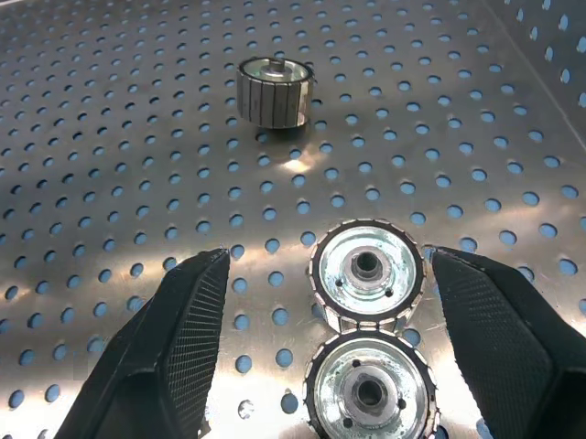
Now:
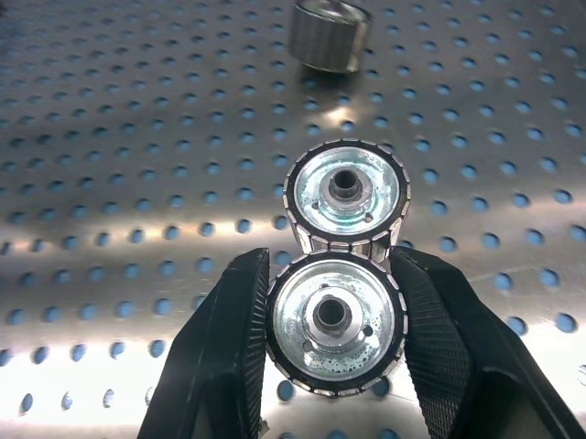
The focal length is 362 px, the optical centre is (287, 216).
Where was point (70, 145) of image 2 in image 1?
[32, 219]
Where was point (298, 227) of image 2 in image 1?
moved
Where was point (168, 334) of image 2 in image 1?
hidden
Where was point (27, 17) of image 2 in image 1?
out of view
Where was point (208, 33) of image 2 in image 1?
[164, 93]
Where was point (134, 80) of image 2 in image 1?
[93, 146]
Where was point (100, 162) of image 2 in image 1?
[63, 234]
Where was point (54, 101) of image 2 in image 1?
[16, 173]
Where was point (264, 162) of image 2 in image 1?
[221, 222]
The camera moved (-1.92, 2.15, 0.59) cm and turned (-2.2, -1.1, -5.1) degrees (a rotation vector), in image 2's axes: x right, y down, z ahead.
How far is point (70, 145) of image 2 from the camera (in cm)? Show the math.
Match in image 1: (32, 219)
Lens distortion: small
Corrected for the turn = (32, 219) rotated by (2.2, 1.1, 5.1) degrees = (43, 183)
Disparity in y = 183 - 145 = 38 px
Pixels from centre = 183 - 216 = -33 px
Depth = (focal length * move down - pixels from centre * move ahead) / disparity = (362 * 2.15 - (-33) * 0.59) / 38 = (778.3 - (-19.47)) / 38 = 797.77 / 38 = 21.0 cm
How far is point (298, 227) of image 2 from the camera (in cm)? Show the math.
Match in image 1: it moved, so can't triangulate
Depth by eye ≈ 10.6 cm
